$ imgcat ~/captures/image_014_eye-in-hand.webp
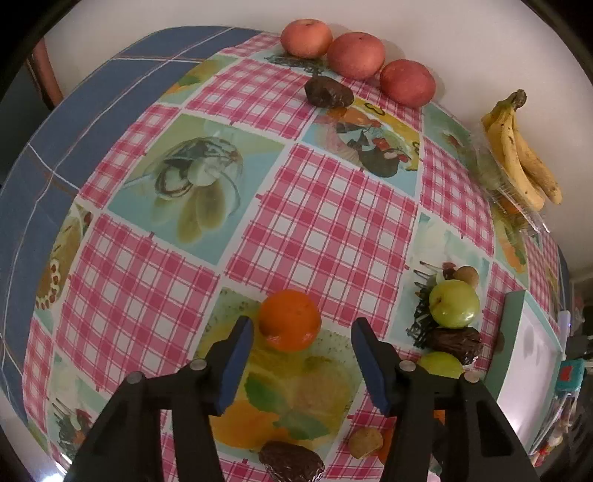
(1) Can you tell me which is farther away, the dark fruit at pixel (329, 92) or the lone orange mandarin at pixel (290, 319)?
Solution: The dark fruit
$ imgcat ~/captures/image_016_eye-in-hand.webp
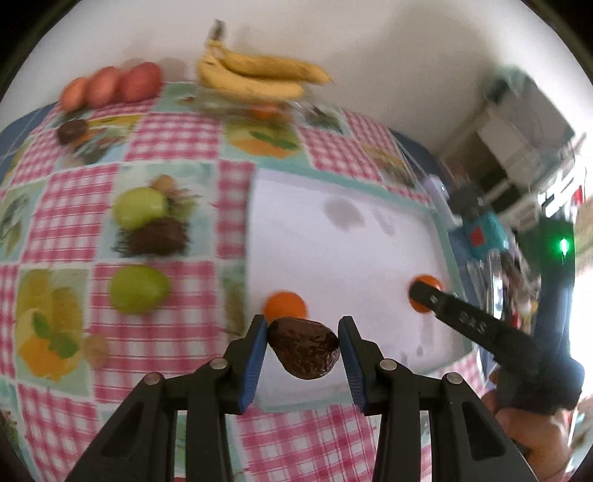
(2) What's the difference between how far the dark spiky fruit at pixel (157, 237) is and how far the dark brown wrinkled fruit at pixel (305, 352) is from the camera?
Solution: Around 1.9 inches
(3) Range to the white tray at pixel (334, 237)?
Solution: Around 9.8 inches
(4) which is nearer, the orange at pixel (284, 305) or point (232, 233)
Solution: The orange at pixel (284, 305)
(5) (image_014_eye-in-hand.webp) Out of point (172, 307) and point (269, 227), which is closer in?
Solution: Point (172, 307)
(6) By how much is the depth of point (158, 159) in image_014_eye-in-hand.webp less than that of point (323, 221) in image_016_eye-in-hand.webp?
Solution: 4.0 inches
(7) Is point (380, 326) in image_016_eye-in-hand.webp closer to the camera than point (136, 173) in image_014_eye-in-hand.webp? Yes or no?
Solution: No
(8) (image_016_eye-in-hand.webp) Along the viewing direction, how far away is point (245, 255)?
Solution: Around 8.2 inches
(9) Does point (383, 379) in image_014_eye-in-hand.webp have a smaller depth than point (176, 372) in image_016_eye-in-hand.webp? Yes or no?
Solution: Yes
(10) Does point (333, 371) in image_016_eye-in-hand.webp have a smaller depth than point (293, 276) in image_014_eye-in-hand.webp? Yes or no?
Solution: No
